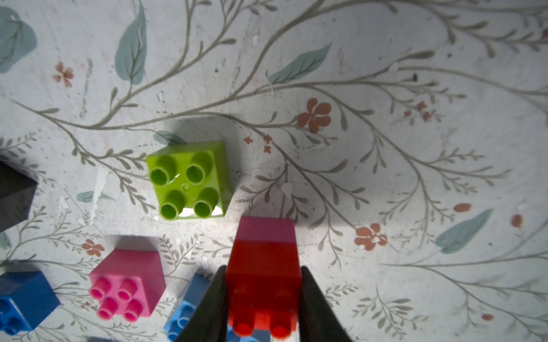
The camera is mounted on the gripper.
[request] need to line up on the green brick seen at column 188, row 181, how much each way
[reply] Left: 34 millimetres / up: 46 millimetres
[request] Looking at this frame, how far are the fingertips from the red brick seen at column 263, row 282?
[reply] Approx. 18 millimetres
[request] How much farther forward along the gripper's pointing direction is the green brick seen at column 188, row 181 than the fingertips?
[reply] Approx. 9 millimetres
